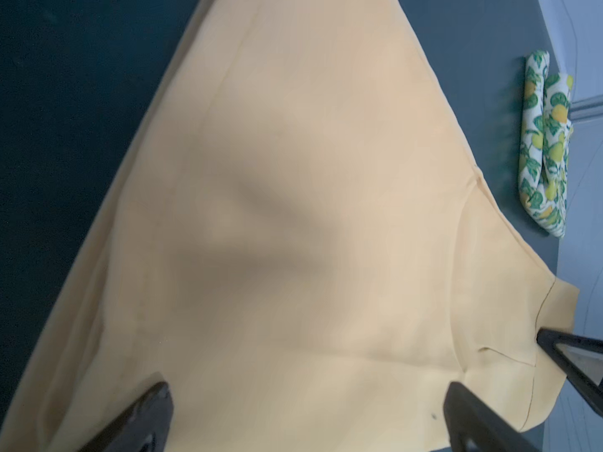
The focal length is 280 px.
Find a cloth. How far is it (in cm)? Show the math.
Location: (545, 100)
Endpoints: (521, 142), (568, 145)
Apparent span = √((568 - 521)² + (145 - 142)²) = 47 px
True span ≈ 5.8 cm
Depth = focal length × true span / apparent span = 280 × 5.8 / 47 = 34.6 cm
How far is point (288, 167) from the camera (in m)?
0.12
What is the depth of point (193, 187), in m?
0.10
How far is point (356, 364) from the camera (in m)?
0.15
